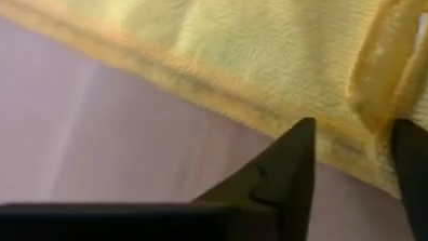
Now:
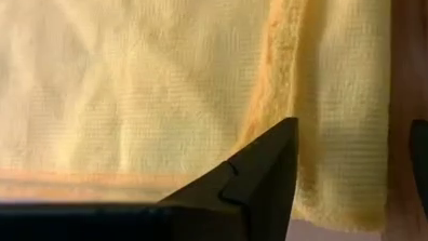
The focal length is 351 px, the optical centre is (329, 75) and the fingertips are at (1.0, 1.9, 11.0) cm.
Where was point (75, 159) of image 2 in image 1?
[128, 20]
